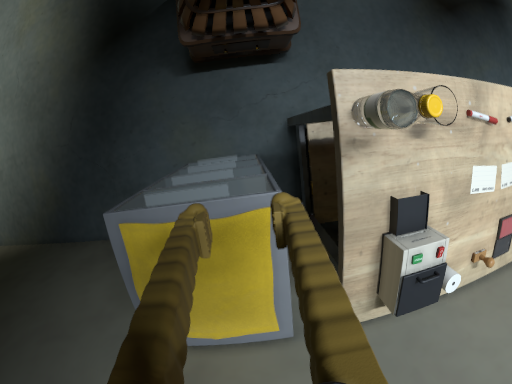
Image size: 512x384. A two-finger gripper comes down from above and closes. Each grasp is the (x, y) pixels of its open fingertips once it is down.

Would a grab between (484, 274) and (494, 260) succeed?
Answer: No

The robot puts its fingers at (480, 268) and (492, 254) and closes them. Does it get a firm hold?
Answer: Yes

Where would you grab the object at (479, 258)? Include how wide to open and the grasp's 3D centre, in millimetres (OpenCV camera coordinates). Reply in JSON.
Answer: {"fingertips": [[484, 268], [488, 251]], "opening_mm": 59, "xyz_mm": [683, 201, 526]}

